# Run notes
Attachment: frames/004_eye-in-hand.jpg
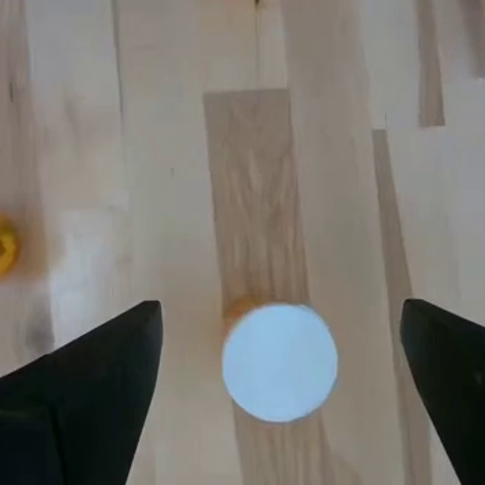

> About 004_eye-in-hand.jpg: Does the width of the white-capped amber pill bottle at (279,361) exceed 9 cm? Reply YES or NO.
NO
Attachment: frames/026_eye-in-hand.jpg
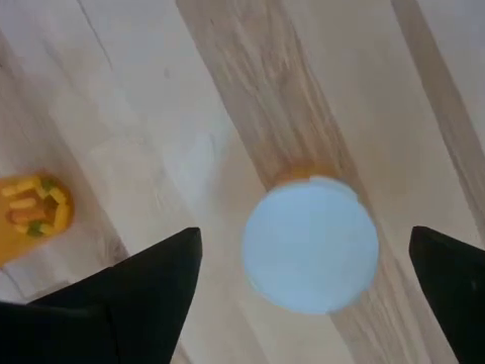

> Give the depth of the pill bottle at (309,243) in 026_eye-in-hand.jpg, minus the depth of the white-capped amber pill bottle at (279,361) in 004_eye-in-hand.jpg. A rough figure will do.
-6 cm
